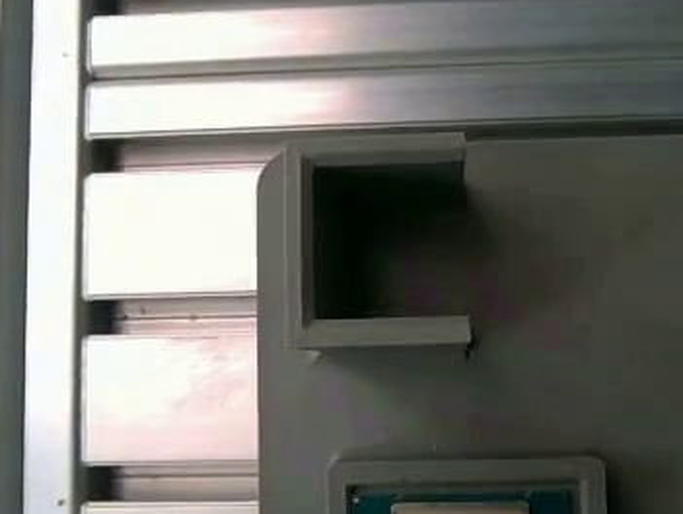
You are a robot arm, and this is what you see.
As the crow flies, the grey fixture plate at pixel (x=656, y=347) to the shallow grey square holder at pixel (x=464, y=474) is five centimetres.
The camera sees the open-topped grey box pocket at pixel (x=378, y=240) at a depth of eighteen centimetres.
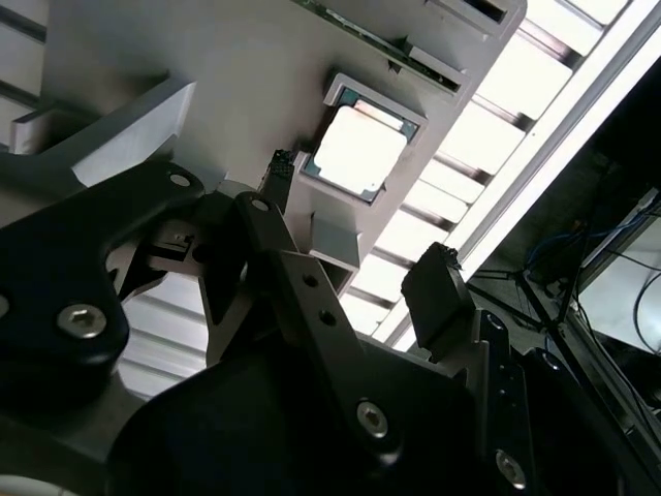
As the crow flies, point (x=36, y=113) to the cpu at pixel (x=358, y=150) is seventeen centimetres.
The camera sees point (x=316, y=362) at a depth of seven centimetres.
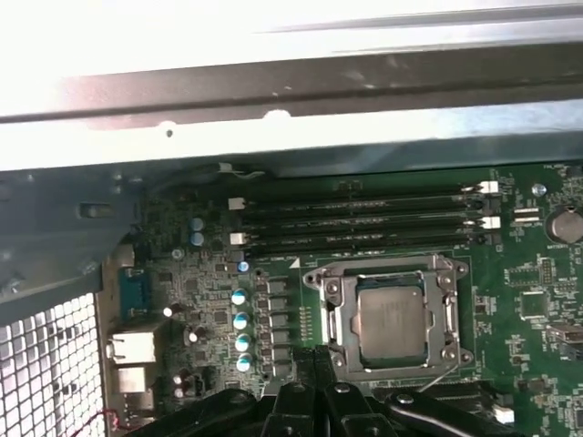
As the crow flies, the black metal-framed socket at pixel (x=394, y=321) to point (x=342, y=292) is four centimetres.
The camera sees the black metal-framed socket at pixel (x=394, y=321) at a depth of twenty-two centimetres.
